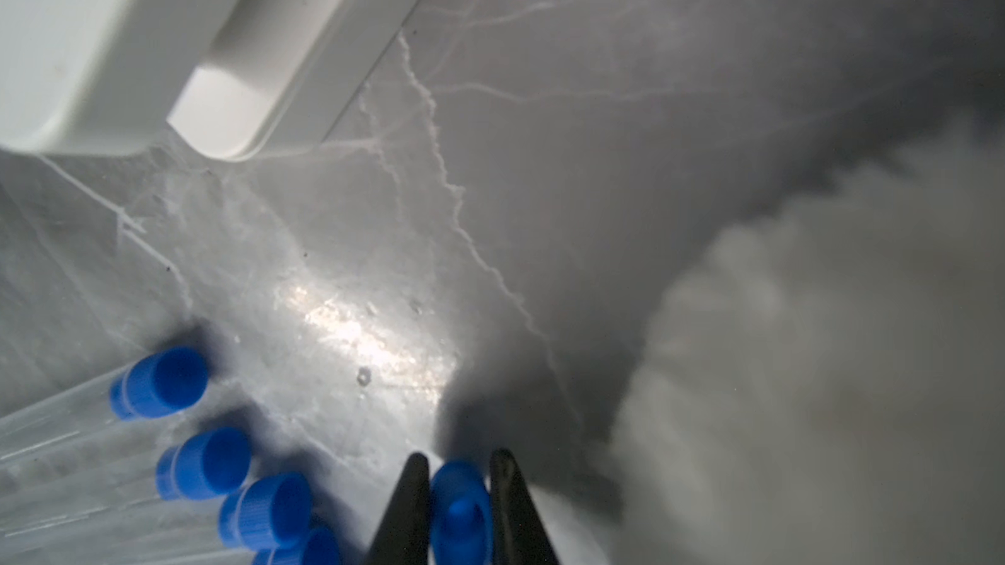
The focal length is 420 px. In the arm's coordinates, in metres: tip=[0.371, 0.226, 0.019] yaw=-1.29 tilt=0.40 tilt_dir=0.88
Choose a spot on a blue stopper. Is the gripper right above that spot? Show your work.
Blue stopper: at (459, 528)
Going straight down, the gripper lands at: (450, 477)
Offset right in the image: about 0.003 m
Offset up in the image: about -0.009 m
Image right, in the arm's axes = (cos(yaw), sin(yaw)) = (cos(-1.29), sin(-1.29)) = (0.277, -0.961)
Image up, in the arm's axes = (-sin(yaw), cos(yaw)) = (0.961, 0.277)
Move = offset right * image right + offset up * image up = 0.003 * (0.277, -0.961) + (-0.009) * (0.961, 0.277) = (-0.008, -0.005) m
New position = tip + move = (0.371, 0.226) + (-0.008, -0.005) = (0.363, 0.221) m
Length of the move = sqrt((-0.008)^2 + (-0.005)^2) = 0.009 m
Lined up (within 0.02 m)? 0.009 < 0.02, so yes
